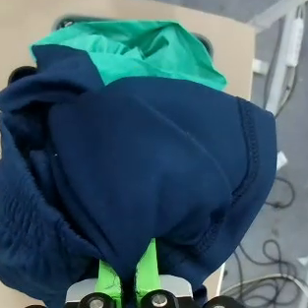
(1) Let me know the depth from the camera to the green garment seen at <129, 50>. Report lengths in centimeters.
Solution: 44.3 cm.
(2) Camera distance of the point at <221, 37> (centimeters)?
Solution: 62.2 cm.
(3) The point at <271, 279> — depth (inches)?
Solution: 62.9 in.
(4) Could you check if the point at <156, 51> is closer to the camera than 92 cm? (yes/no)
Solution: Yes.
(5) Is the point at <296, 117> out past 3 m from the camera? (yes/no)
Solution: No.
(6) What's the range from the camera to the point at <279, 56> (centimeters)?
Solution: 161.4 cm.
